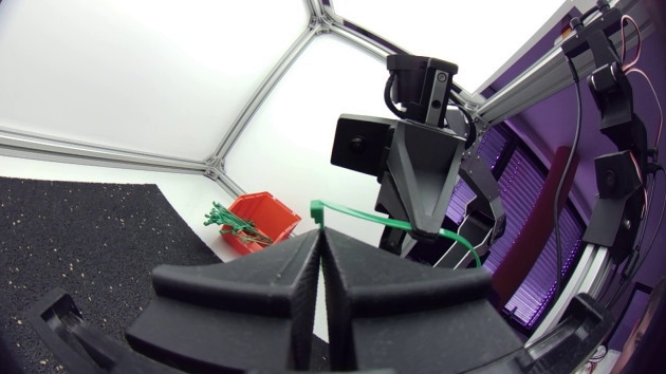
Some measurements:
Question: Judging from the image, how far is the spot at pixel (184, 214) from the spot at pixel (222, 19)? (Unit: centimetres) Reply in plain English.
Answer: Straight-line distance, the spot at pixel (184, 214) to the spot at pixel (222, 19): 52.5 cm.

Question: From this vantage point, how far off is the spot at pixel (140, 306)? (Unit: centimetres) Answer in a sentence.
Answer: The range from the camera to the spot at pixel (140, 306) is 21.7 cm.

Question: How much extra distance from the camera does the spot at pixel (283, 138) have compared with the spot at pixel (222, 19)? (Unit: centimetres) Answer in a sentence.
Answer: From the viewpoint, the spot at pixel (283, 138) is farther than the spot at pixel (222, 19) by approximately 37.8 cm.

